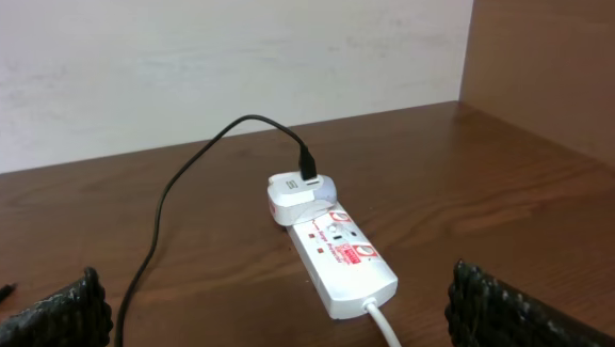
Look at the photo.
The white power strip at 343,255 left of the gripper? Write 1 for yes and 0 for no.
0
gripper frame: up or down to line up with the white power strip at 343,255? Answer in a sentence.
In the gripper's frame, pointing straight at the white power strip at 343,255 requires the gripper to move down.
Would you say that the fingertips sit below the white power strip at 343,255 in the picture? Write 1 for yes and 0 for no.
1.
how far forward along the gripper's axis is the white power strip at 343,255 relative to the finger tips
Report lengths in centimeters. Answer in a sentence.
Along where the gripper points, the separation between its tips and the white power strip at 343,255 is 18.0 centimetres.
